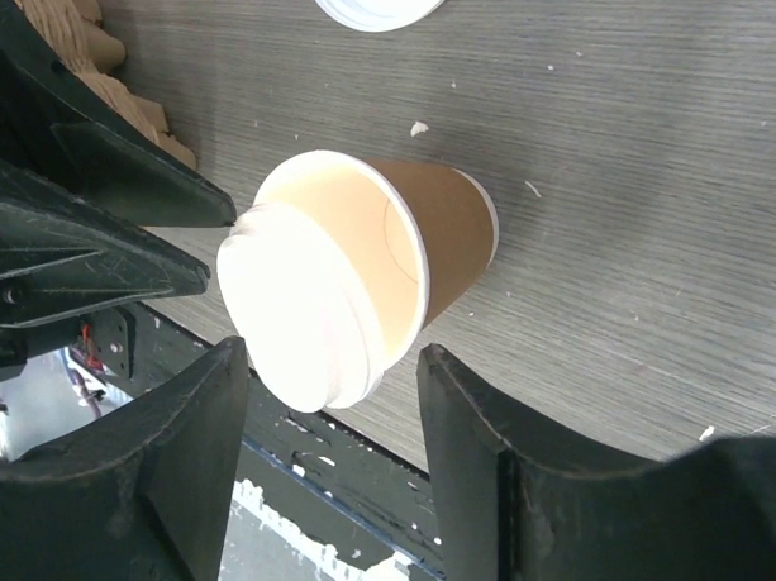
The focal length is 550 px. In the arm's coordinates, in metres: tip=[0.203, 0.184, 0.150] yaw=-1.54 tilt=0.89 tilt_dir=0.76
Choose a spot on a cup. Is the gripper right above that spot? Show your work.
Cup: pixel (446, 227)
Going straight down, the gripper lands at: (425, 308)
Gap right in the image ≈ -0.006 m, after correcting for the viewing angle (in raw pixels, the point is right of the landing spot)
Gap up in the image ≈ 0.024 m
Image right, in the arm's axes = (cos(yaw), sin(yaw)) = (cos(-1.54), sin(-1.54)) = (0.031, -1.000)
Image up, in the arm's axes = (-sin(yaw), cos(yaw)) = (1.000, 0.031)
Move = gap right * image right + gap up * image up = -0.006 * (0.031, -1.000) + 0.024 * (1.000, 0.031) = (0.024, 0.007) m
New position = tip + move = (0.203, 0.184) + (0.024, 0.007) = (0.227, 0.191) m
Distance to move = sqrt(0.024^2 + 0.007^2) = 0.025 m
Lined up (within 0.02 m)? 0.025 >= 0.02, so no
